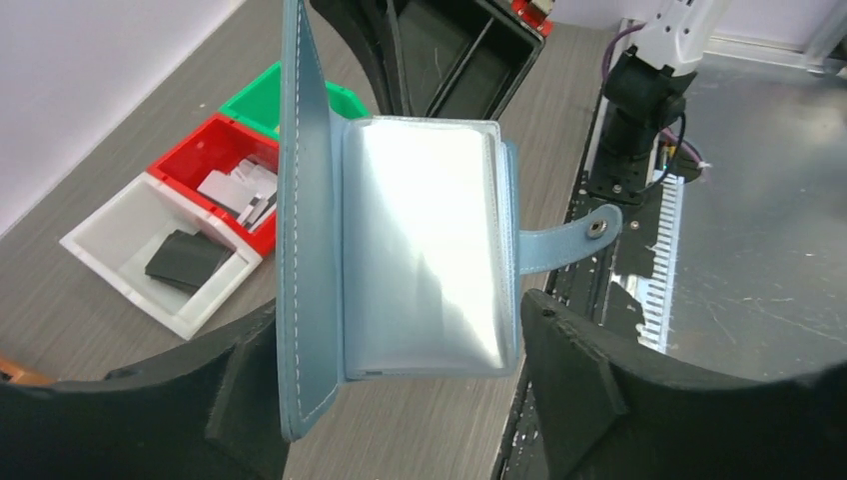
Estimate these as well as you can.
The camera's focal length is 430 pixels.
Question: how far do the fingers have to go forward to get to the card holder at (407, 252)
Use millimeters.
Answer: 12 millimeters

